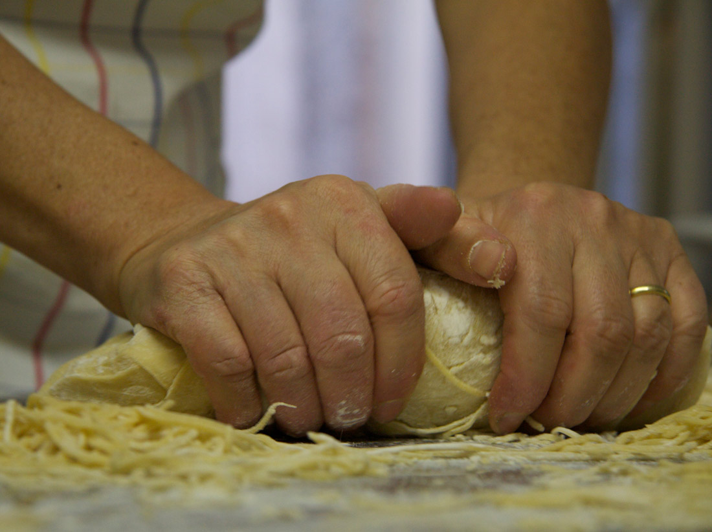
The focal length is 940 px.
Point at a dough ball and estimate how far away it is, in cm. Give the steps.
Location: (453, 360)
Edge pixels: (434, 432), (471, 285)
Size in the image = √((471 - 434)² + (432 - 285)²) = 152 px
Actual size ≈ 5.5 cm
Depth = focal length × actual size / size in the image = 940 × 5.5 / 152 = 34.0 cm
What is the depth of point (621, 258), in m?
0.345
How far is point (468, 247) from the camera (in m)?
0.324
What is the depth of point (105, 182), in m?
0.364
